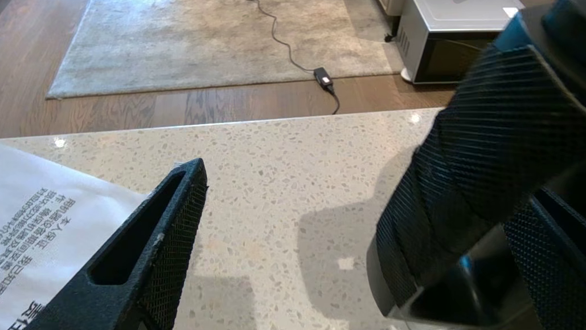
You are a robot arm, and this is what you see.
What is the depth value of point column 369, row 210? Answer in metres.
Close to 0.245 metres.
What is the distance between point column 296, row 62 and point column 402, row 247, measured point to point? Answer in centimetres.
Around 172.7 centimetres.
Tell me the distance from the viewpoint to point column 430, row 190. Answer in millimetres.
I'd say 94 millimetres.
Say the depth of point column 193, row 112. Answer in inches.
Roughly 61.2 inches from the viewpoint.
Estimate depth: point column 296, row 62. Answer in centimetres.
Roughly 176.2 centimetres.
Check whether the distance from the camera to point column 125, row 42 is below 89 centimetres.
No
